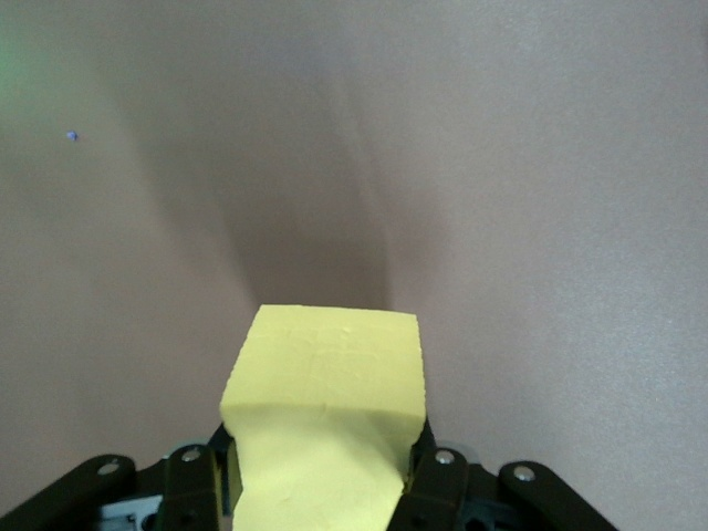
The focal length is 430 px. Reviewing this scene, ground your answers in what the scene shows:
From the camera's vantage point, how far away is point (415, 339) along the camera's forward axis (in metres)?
0.15

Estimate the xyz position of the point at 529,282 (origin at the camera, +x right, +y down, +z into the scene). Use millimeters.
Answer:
(78, 6, 194)

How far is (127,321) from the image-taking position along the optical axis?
25.7 centimetres

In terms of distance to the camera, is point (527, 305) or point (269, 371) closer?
point (269, 371)

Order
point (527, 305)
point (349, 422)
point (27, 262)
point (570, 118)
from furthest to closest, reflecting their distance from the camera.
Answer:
point (27, 262) → point (527, 305) → point (570, 118) → point (349, 422)

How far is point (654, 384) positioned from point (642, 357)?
0.01 meters

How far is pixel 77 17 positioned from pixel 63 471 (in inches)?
11.54

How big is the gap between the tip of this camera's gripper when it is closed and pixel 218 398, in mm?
116

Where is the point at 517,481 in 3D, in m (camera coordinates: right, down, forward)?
(0.039, 0.052, 0.104)

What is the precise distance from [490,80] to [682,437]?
0.595 feet

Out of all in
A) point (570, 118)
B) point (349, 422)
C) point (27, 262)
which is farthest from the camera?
point (27, 262)

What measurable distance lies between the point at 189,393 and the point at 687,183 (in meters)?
0.27

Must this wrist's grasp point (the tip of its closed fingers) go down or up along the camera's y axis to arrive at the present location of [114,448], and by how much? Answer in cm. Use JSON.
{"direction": "down", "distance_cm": 5.7}

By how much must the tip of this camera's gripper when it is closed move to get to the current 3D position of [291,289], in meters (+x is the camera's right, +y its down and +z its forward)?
(-0.024, -0.052, 0.061)

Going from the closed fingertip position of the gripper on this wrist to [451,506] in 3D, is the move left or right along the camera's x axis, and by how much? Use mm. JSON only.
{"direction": "right", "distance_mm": 30}

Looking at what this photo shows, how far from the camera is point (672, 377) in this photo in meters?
0.19

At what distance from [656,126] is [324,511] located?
188mm

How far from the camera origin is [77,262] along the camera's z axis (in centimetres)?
25.6

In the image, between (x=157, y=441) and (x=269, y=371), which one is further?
(x=157, y=441)

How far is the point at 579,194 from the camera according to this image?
0.593ft

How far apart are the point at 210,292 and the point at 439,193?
135 mm

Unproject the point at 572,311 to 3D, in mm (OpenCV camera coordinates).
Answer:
(97, 19, 192)

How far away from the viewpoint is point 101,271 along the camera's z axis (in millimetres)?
253

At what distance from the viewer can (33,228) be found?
25.8 cm

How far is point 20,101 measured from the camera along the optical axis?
240 millimetres

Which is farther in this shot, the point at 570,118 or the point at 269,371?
the point at 570,118

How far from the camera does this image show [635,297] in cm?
18.5
